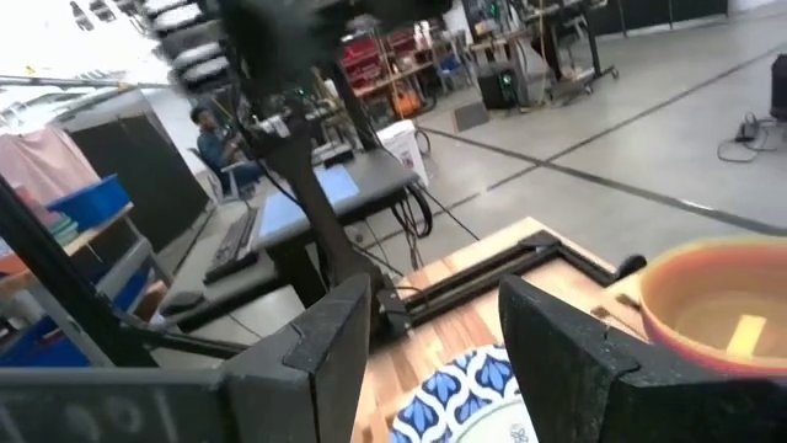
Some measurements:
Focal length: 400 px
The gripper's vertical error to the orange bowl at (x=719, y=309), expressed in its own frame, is 11.1 cm down.
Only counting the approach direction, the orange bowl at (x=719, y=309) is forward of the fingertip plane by 16.5 cm.
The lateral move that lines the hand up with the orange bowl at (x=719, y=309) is 23.4 cm right.
